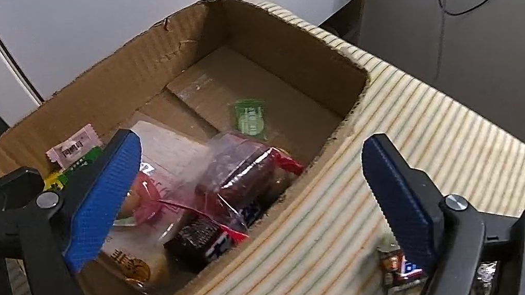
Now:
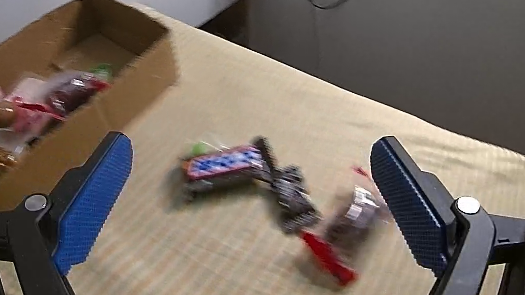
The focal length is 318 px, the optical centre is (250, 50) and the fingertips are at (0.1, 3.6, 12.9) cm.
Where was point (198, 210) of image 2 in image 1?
out of view
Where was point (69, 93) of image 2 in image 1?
[245, 186]
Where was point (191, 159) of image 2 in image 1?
[394, 253]
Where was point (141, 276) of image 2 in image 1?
out of view
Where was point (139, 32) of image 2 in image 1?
[306, 61]
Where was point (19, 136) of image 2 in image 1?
[146, 233]
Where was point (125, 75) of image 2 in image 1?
[324, 153]
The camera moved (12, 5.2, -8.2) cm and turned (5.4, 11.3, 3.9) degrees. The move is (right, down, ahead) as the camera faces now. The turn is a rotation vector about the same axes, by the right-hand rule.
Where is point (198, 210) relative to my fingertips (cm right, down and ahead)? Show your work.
In image 1: out of view, so can't triangulate
Estimated depth ≈ 22.2 cm
Right of the camera ≈ -4.0 cm
Down from the camera ≈ 12.5 cm
Offset = (right, down, depth) - fingertips = (-4.0, 12.5, 22.2) - (0.1, 3.6, 12.9) = (-4.1, 8.9, 9.3) cm
Between the fingers? no
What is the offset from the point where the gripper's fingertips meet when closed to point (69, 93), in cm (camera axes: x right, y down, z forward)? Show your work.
In image 1: (245, 186)
Lens distortion: significant, but it mostly cancels in the depth
With the camera's turn undone = (245, 186) rotated by (-5.4, -11.3, -3.9) degrees = (191, 229)
Disparity in y = 229 - 93 = 136 px
Pixels from centre = 229 - 50 = 179 px
Depth = (focal length * move down - pixels from centre * move ahead) / disparity = (318 * 5.2 - 179 * (-8.2)) / 136 = (1653.6 - (-1467.8)) / 136 = 3121.4 / 136 = 23.0 cm
Right of the camera ≈ -14.9 cm
Down from the camera ≈ 3.6 cm
Offset = (right, down, depth) - fingertips = (-14.9, 3.6, 23.0) - (0.1, 3.6, 12.9) = (-15.0, 0.0, 10.1) cm
Between the fingers? no
